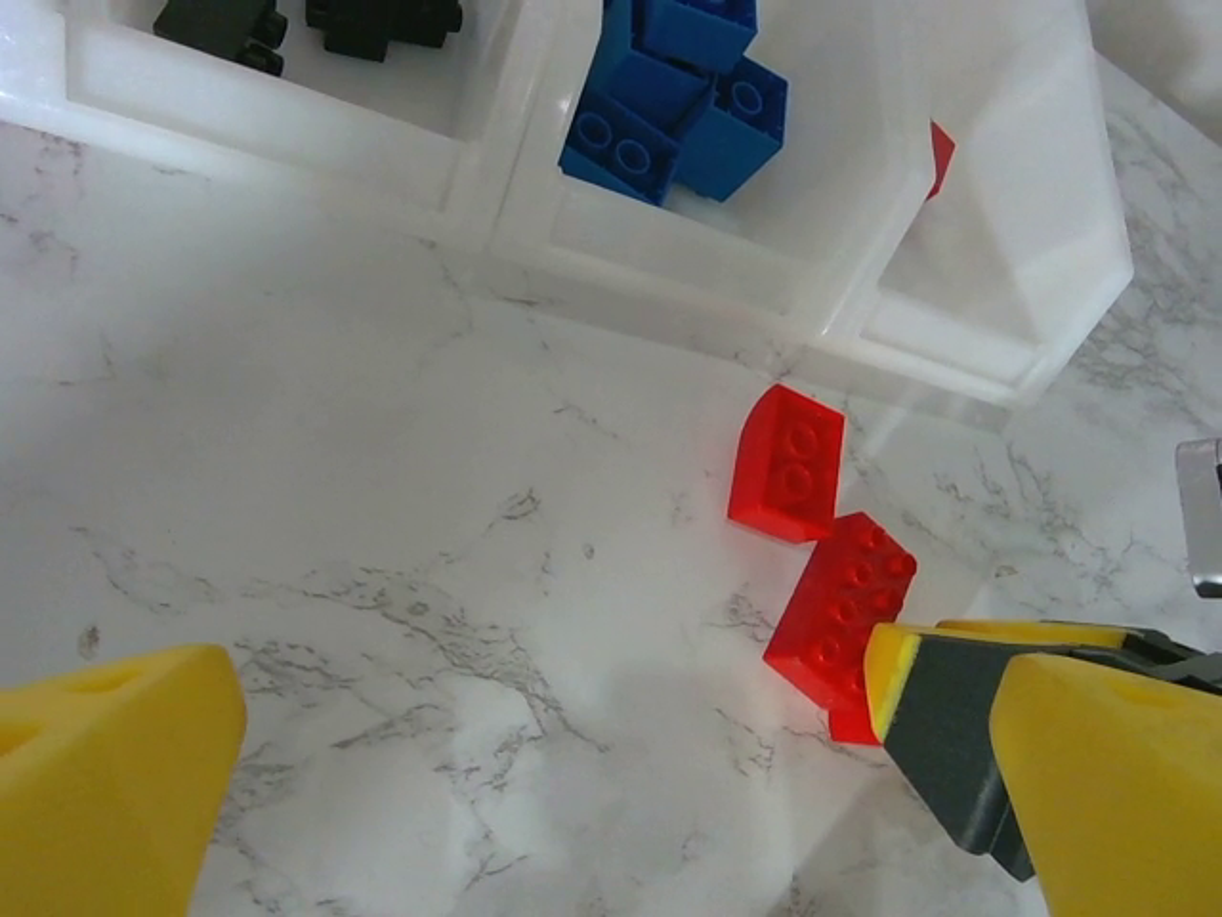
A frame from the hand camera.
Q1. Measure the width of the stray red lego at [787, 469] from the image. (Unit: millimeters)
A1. 36 mm

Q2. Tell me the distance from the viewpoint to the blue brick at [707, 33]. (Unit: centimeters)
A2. 24 cm

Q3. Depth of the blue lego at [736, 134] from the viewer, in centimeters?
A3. 26 cm

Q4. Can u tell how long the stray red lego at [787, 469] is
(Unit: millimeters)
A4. 52 mm

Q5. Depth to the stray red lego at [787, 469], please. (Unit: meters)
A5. 0.26 m

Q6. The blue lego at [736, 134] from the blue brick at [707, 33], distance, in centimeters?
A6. 4 cm

